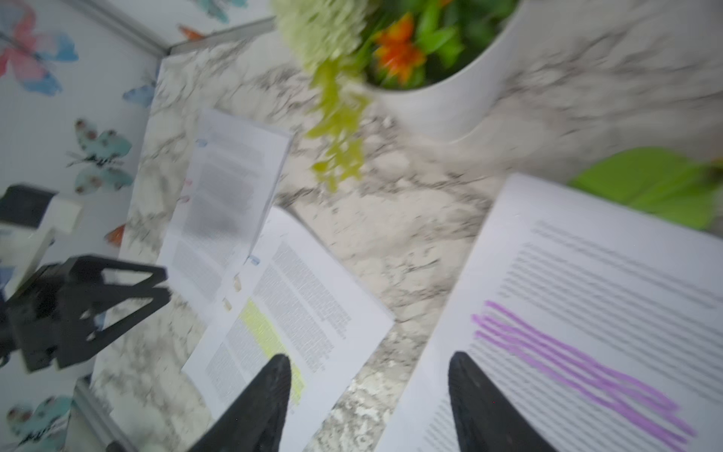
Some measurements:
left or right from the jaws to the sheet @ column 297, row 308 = Left.
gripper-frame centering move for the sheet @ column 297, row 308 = Left: 8.5 centimetres / down: 14.2 centimetres.
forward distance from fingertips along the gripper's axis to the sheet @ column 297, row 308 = 17.8 centimetres.
